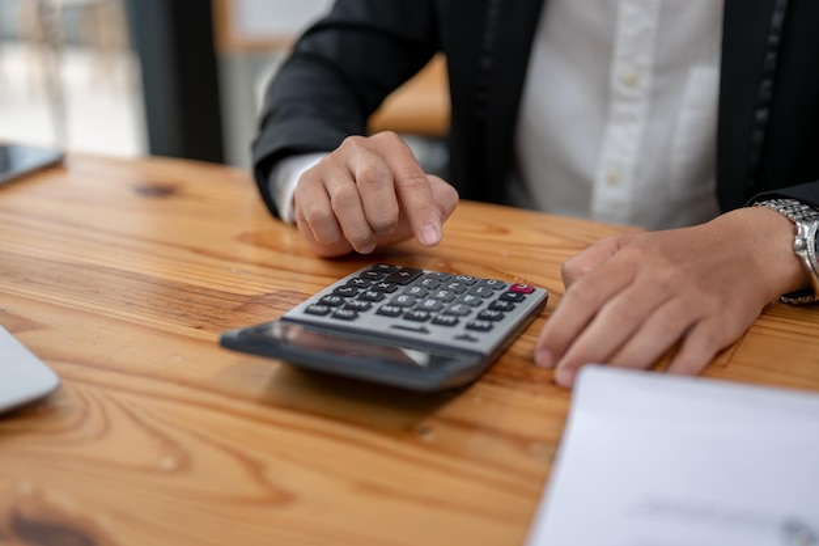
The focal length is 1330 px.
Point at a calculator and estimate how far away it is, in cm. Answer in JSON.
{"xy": [398, 326], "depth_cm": 69.0}
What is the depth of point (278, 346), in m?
0.66
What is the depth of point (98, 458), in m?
0.61
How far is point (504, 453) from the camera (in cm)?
61.5
